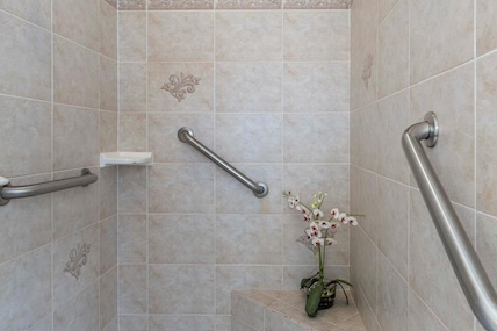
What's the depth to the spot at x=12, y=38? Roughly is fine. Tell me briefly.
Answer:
About 3 ft.
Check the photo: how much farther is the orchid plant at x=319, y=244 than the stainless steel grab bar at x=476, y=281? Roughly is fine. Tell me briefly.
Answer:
About 3 ft.
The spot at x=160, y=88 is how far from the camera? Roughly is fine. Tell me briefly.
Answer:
Roughly 5 ft.
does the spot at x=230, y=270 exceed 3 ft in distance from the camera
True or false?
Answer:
True
